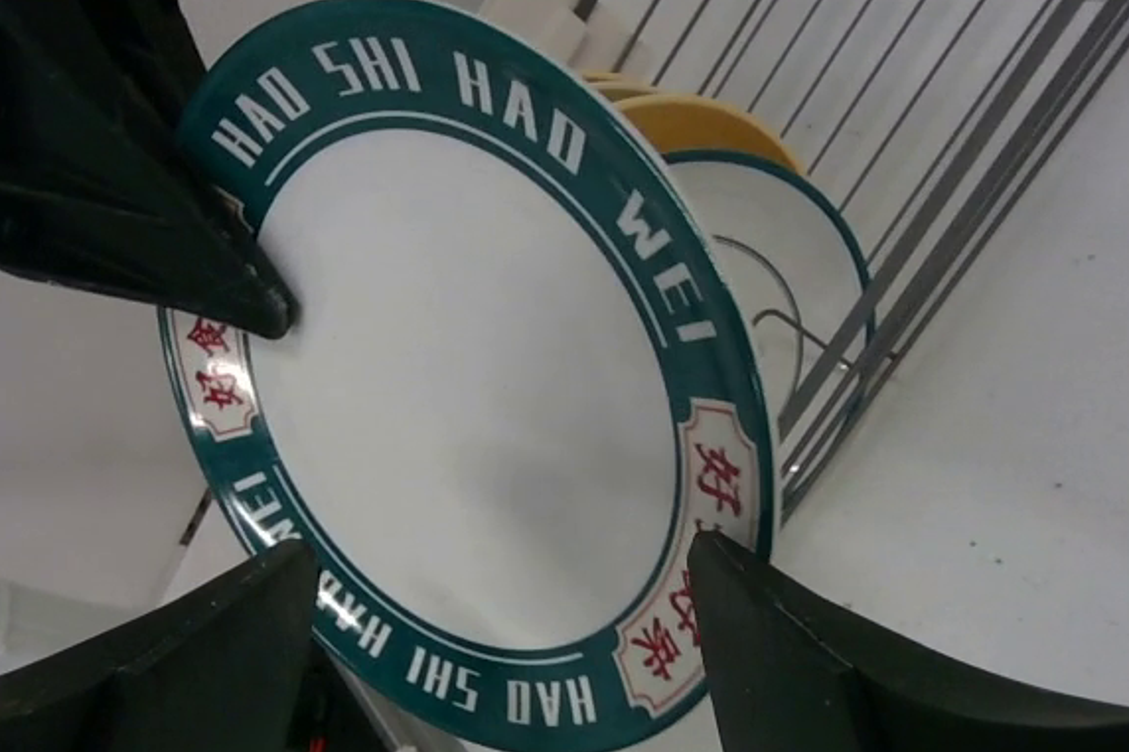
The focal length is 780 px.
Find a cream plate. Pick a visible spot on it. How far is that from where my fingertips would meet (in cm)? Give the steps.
Where the fingertips would meet: pixel (503, 550), depth ≈ 14.9 cm
Cream plate: pixel (508, 409), depth ≈ 18.1 cm
Ahead = object depth - fingertip depth = 18.1 - 14.9 = 3.2 cm
Right of the fingertips ≈ 0.0 cm
Down from the fingertips ≈ -2.9 cm
Straight-line distance = √(ahead² + right² + down²) = √(3.2² + 0.0² + (-2.9)²) = 4.3 cm
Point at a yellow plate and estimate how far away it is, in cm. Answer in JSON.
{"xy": [677, 123], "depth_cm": 29.0}
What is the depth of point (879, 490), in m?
0.353
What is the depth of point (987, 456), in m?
0.327
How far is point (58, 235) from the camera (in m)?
0.199
